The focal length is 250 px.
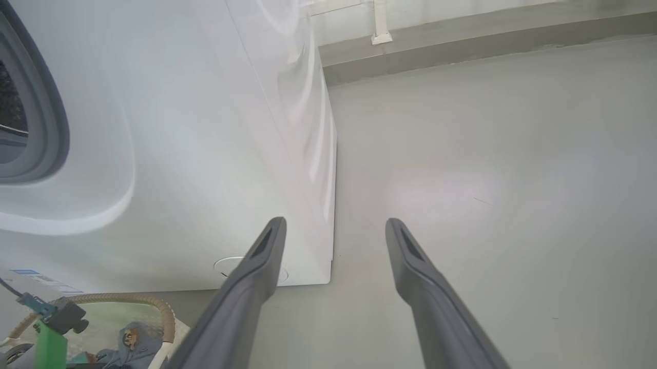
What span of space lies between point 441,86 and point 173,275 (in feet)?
2.828

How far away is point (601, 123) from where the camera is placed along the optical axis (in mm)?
532

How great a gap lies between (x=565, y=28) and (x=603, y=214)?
28.94 inches

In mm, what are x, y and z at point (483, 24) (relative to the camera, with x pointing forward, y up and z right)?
(856, 637, 546)

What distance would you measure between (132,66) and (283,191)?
14.7 centimetres

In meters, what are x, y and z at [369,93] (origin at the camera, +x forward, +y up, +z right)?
(0.856, 0.384, 0.140)

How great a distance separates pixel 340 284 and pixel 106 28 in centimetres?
40.9

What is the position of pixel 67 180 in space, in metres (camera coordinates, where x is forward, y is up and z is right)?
(0.271, 0.028, -0.297)

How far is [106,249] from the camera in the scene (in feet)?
1.128

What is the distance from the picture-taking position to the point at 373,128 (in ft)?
2.341

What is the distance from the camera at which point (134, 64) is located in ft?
0.517

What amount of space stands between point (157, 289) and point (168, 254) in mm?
167

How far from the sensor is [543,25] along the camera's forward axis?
758 mm

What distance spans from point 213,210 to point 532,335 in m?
0.433

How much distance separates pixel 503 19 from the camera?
0.853m

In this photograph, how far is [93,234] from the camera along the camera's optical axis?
1.034 feet

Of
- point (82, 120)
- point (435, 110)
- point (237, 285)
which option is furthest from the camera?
point (435, 110)

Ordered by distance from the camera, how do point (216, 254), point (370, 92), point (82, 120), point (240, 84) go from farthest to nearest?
point (370, 92), point (216, 254), point (82, 120), point (240, 84)

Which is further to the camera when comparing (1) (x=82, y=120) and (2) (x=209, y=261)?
(2) (x=209, y=261)

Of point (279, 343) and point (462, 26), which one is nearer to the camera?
point (279, 343)

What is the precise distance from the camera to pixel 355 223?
51.1 cm

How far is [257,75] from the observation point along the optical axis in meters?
0.215
